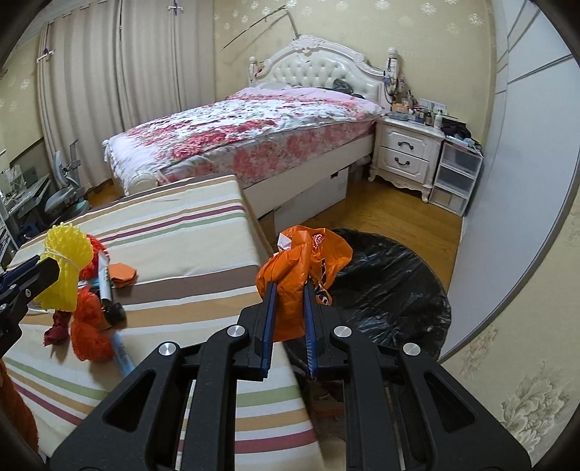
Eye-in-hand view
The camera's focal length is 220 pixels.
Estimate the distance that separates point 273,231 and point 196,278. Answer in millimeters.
976 millimeters

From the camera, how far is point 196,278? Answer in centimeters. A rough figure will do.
24 centimeters

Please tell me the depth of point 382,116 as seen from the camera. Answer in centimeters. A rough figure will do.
145 centimeters

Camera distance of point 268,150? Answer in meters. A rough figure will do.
0.87 meters

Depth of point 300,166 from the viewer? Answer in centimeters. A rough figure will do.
107 centimeters

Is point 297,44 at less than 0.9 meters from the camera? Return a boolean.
False

